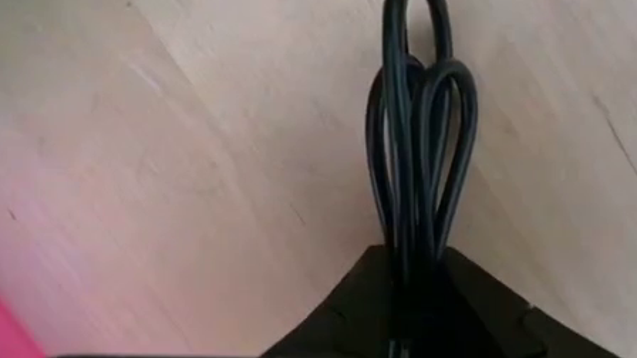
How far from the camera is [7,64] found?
11.8 cm

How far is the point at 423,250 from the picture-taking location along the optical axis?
0.084 meters

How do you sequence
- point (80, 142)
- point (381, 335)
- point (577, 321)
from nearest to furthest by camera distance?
1. point (381, 335)
2. point (577, 321)
3. point (80, 142)

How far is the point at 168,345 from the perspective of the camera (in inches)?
4.79

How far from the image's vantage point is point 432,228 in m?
0.084

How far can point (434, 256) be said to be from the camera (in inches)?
3.32

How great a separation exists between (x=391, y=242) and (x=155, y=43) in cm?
6.8

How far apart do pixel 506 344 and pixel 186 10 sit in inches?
3.54

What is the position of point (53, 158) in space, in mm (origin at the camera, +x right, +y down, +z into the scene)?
(-65, -5, 120)

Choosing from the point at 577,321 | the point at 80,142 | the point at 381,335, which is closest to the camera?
the point at 381,335

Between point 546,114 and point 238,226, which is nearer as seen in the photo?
point 546,114

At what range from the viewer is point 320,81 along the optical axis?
3.81 inches

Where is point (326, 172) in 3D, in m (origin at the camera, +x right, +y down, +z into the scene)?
(0.002, -0.001, 0.100)

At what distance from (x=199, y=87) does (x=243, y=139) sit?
1.5cm

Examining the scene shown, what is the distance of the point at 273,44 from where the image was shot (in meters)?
0.098

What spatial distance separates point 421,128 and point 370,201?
0.023m

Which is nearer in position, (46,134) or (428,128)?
(428,128)

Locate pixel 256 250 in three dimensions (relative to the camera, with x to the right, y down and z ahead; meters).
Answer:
(-0.014, 0.017, 0.109)

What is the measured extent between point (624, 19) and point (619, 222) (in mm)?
38

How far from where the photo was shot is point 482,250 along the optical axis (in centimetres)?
9.4

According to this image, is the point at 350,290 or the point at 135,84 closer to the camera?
the point at 350,290

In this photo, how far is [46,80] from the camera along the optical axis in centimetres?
11.6

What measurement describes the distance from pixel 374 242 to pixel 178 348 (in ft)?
0.199
